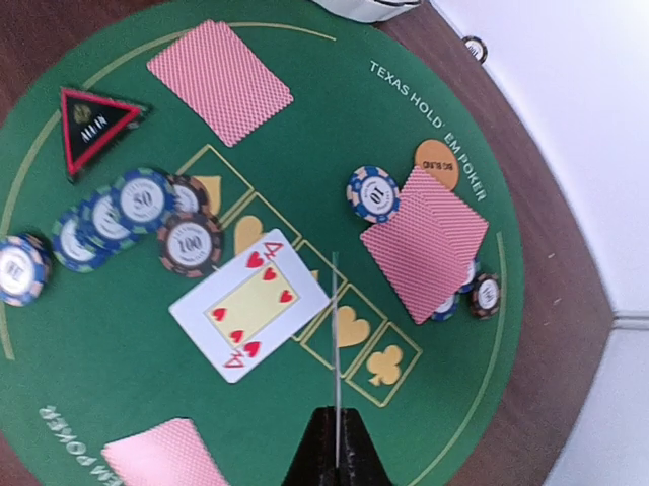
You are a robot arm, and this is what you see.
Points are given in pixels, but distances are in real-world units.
how far between pixel (170, 171) and pixel (536, 349)
Answer: 16.0 inches
how far between pixel (259, 169) and pixel (229, 107)
Answer: 1.9 inches
how far between pixel (509, 89) and pixel (96, 16)
Answer: 17.8 inches
Distance of pixel (536, 349) from the lens?
Answer: 13.3 inches
Does the camera see pixel (606, 115) at a greater distance than pixel (509, 89)? Write 1 for yes and 0 for no.
Answer: 0
Give me the range from the camera to pixel (259, 169).
Answer: 8.8 inches
